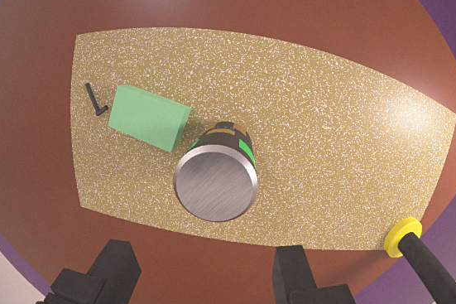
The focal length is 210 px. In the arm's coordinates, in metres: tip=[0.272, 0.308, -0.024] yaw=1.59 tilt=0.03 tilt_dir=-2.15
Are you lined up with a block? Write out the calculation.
Block: at (148, 117)
Where the gripper would land: (215, 200)
Offset right in the image ≈ -0.089 m
Offset up in the image ≈ 0.055 m
Image right, in the arm's axes = (cos(yaw), sin(yaw)) = (cos(1.59), sin(1.59)) = (-0.019, 1.000)
Image up, in the arm's axes = (-sin(yaw), cos(yaw)) = (-1.000, -0.019)
Move = offset right × image right + offset up × image up = -0.089 × (-0.019, 1.000) + 0.055 × (-1.000, -0.019) = (-0.053, -0.090) m
Target = tip + move = (0.272, 0.308) + (-0.053, -0.090) = (0.219, 0.218) m
Length of the move = √((-0.053)² + (-0.090)²) = 0.104 m
Lined up (within 0.02 m)? 0.104 ≥ 0.02, so no
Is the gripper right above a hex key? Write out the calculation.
Hex key: at (94, 102)
Where the gripper would land: (215, 200)
Offset right in the image ≈ -0.189 m
Offset up in the image ≈ 0.082 m
Image right, in the arm's axes = (cos(yaw), sin(yaw)) = (cos(1.59), sin(1.59)) = (-0.019, 1.000)
Image up, in the arm's axes = (-sin(yaw), cos(yaw)) = (-1.000, -0.019)
Move = offset right × image right + offset up × image up = -0.189 × (-0.019, 1.000) + 0.082 × (-1.000, -0.019) = (-0.078, -0.191) m
Target = tip + move = (0.272, 0.308) + (-0.078, -0.191) = (0.194, 0.117) m
Length of the move = √((-0.078)² + (-0.191)²) = 0.206 m
Lined up (within 0.02 m)? 0.206 ≥ 0.02, so no
